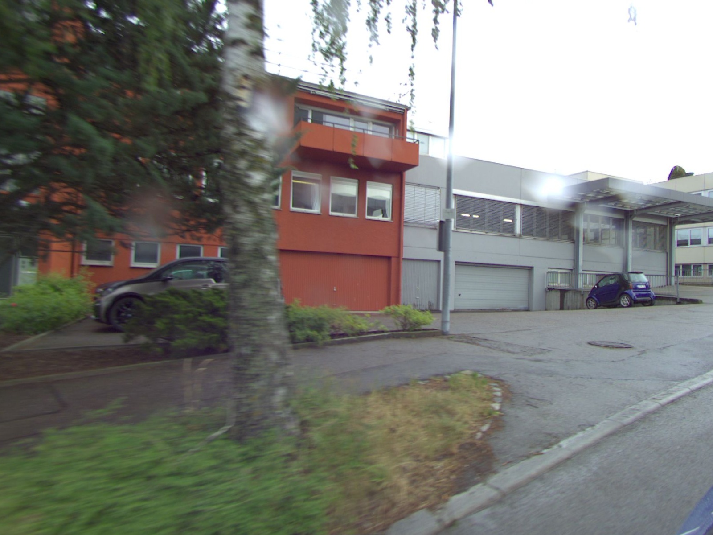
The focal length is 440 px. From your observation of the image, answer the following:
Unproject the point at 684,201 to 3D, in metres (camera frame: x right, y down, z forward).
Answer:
(19.06, -3.69, 24.81)

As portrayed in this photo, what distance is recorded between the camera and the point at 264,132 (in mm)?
3032

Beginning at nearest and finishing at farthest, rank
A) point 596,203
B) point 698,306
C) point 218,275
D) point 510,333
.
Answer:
1. point 510,333
2. point 218,275
3. point 698,306
4. point 596,203

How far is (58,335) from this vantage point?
27.2 feet

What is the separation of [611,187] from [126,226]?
2434 centimetres

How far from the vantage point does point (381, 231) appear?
66.9 ft

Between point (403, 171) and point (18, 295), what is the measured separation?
15.4 meters

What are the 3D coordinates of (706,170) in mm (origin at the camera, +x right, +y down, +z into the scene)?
(31940, -8492, 38904)

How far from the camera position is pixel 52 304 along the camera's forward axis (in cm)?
899

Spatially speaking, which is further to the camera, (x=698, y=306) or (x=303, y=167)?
(x=303, y=167)

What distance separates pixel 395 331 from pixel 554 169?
71.9 feet

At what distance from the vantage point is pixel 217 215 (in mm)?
6351

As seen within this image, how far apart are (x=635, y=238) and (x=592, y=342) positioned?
24220 millimetres

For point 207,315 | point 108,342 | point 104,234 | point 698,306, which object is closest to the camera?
point 104,234

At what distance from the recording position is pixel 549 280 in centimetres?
2550

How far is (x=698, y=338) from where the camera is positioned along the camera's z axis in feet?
27.8

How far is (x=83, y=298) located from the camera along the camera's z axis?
10.1 meters

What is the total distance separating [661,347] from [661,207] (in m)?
23.3

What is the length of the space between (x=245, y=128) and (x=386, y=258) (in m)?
17.8

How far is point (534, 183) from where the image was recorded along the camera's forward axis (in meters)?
25.0

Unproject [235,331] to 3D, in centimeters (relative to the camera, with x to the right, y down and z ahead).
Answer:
(-159, 80, 592)

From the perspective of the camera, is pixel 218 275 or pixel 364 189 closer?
pixel 218 275

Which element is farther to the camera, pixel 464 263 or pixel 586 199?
pixel 586 199
